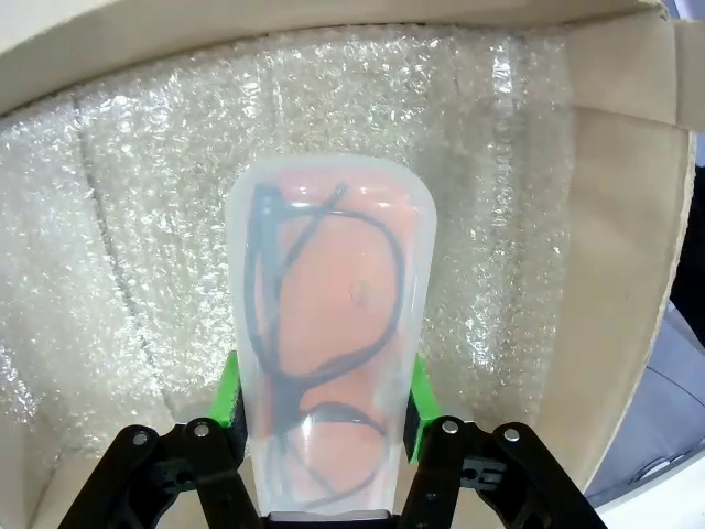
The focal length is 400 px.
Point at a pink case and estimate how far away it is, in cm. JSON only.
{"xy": [332, 332], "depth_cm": 11.3}
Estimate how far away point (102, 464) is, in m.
0.076
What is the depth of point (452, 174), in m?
0.181
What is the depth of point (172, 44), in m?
0.124
